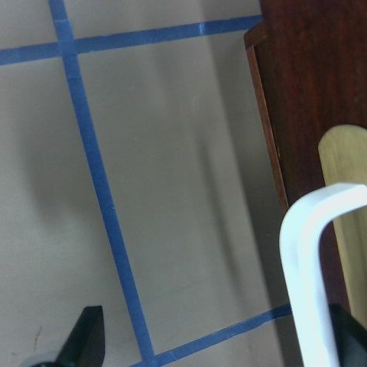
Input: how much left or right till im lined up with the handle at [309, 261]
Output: Right: 36 mm.
